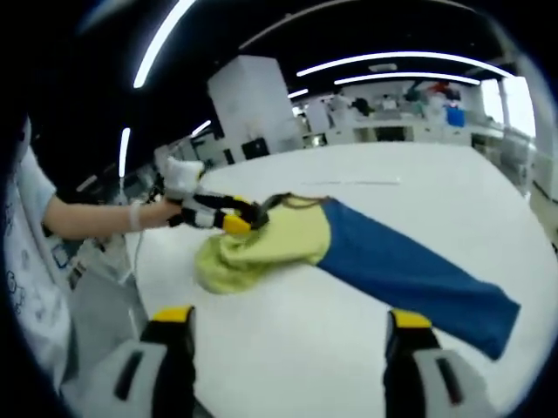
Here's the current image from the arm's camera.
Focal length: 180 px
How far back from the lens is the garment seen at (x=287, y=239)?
0.32 m.
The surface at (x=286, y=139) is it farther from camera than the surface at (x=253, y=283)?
Yes.
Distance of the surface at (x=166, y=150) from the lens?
4.77 m.
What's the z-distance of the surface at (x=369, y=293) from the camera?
0.20 m.
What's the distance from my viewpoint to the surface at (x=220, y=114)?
2.78 m.
